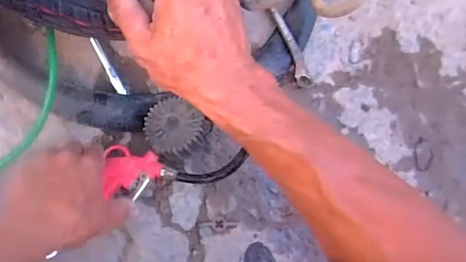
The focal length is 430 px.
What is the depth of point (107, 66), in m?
0.528
